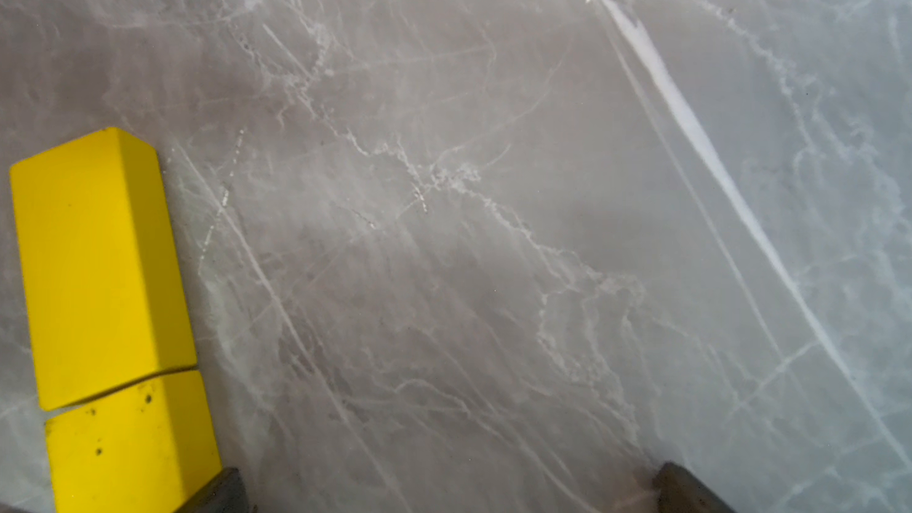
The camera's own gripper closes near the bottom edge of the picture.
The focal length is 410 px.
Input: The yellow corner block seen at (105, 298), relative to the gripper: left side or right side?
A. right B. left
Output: B. left
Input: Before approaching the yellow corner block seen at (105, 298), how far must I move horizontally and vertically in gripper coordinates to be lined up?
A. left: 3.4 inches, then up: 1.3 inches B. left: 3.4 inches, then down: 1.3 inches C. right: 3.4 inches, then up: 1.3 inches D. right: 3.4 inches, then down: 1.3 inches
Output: A. left: 3.4 inches, then up: 1.3 inches
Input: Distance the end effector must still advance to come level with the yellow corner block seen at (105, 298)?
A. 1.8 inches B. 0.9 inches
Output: B. 0.9 inches
